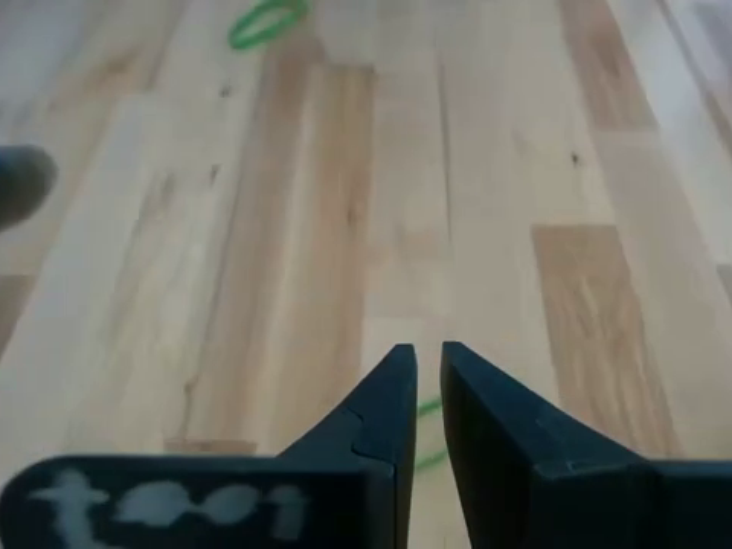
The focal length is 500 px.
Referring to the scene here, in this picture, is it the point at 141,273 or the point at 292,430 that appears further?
the point at 141,273

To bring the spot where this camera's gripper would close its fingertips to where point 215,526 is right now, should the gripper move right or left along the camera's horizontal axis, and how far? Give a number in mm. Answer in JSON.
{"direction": "left", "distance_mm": 26}

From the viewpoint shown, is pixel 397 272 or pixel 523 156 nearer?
pixel 397 272

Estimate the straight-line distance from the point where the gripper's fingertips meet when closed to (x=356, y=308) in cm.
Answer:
14.0

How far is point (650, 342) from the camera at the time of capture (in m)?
0.225

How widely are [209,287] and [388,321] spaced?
95mm

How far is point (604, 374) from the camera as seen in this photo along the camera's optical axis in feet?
0.719

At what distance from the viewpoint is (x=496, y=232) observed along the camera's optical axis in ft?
0.873

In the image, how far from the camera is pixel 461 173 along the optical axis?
291 mm

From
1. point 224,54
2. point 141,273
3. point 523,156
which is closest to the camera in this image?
point 141,273

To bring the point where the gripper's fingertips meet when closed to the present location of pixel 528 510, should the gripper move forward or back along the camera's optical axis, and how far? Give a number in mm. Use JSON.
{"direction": "back", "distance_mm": 50}

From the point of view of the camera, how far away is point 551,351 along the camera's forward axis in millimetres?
227

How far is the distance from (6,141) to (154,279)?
0.557 feet

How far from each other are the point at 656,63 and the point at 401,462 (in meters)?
0.379

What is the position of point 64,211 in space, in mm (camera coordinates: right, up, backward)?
(-177, 37, -297)

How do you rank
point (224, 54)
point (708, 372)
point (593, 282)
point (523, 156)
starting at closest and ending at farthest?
point (708, 372) < point (593, 282) < point (523, 156) < point (224, 54)

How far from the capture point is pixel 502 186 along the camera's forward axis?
28.3 cm

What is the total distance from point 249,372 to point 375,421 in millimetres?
175

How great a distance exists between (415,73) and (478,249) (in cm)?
15.3

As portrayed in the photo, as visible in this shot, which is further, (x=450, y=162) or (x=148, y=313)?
(x=450, y=162)

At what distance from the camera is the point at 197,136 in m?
0.324

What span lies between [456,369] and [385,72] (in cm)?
30.4

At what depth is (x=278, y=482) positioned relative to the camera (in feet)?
0.116

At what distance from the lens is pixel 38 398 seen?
0.234 m

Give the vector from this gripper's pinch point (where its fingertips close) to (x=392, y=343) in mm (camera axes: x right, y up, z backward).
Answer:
(-2, -13, -127)

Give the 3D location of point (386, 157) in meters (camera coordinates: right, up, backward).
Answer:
(0.013, 0.071, -0.303)

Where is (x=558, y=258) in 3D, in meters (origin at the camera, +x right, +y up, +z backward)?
(0.101, 0.008, -0.254)
